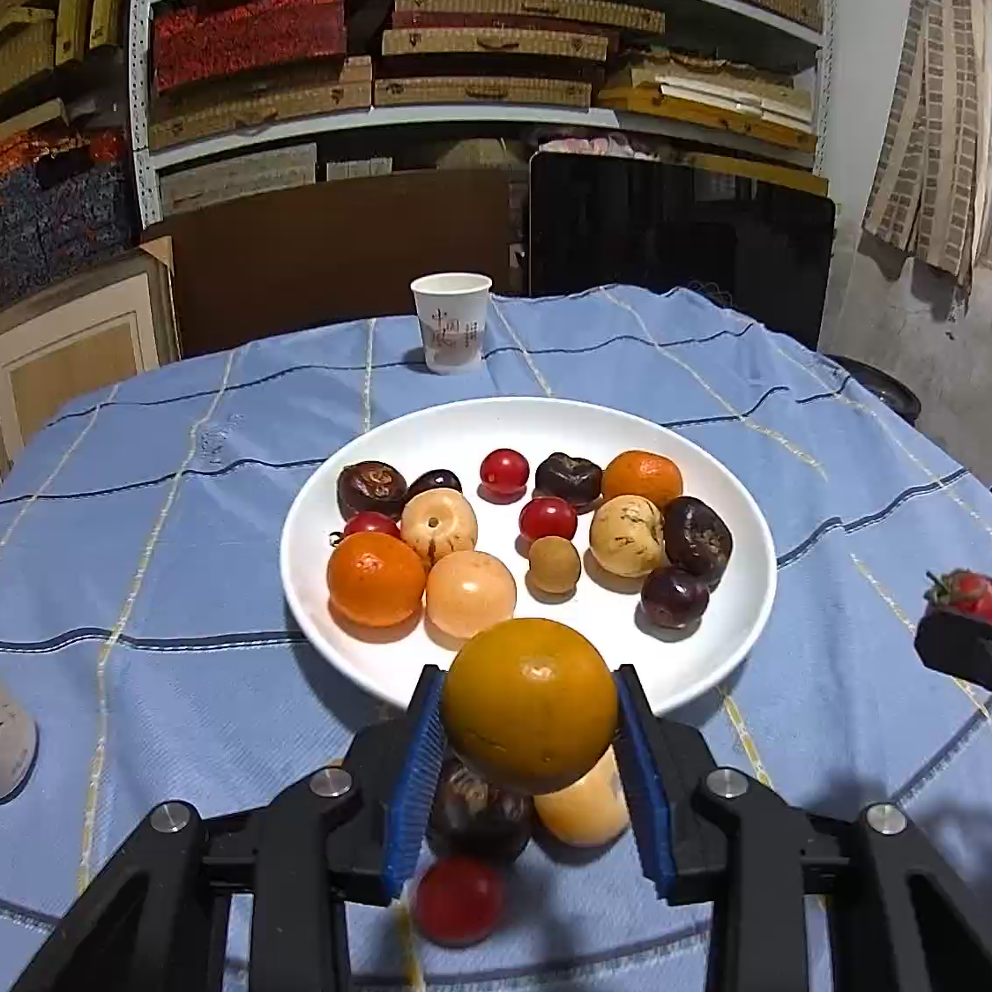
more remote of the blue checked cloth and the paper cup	The paper cup
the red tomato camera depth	14.9 cm
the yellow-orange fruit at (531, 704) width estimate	3.5 cm
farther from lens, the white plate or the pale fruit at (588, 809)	The white plate
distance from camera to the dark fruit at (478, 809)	17.8 cm
